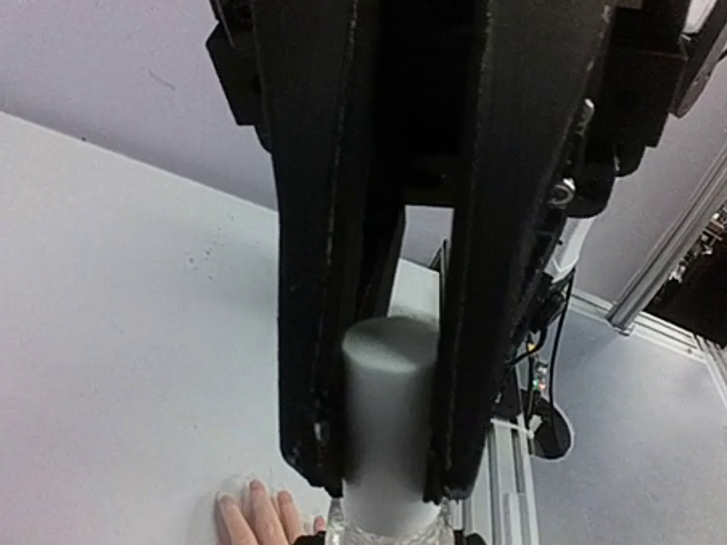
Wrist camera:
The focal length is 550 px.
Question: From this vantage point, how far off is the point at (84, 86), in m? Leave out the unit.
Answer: 0.682

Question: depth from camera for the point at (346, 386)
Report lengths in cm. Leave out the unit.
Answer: 7.4

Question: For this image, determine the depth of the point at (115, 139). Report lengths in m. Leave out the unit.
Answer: 0.724

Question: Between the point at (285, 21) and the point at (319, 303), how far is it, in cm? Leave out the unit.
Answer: 4.5

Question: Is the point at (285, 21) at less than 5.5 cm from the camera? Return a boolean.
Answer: False

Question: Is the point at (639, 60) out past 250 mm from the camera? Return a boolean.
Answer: False

